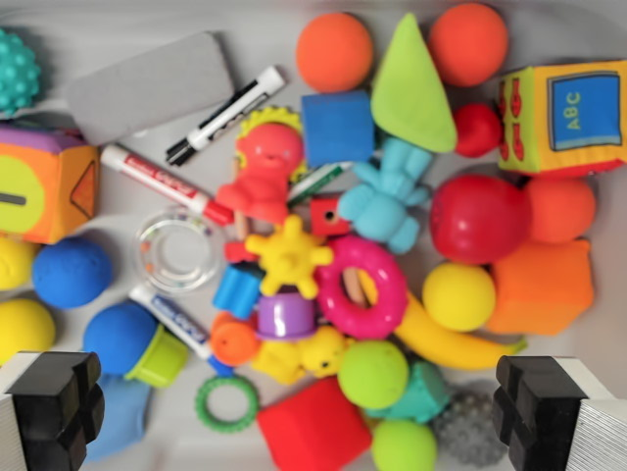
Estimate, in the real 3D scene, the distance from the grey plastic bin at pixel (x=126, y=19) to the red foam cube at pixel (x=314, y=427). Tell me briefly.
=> About 38.7 centimetres.
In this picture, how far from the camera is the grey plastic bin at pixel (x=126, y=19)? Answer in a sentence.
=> I'd say 40.7 centimetres.
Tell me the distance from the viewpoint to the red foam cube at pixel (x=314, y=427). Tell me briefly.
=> 45.8 centimetres, roughly.
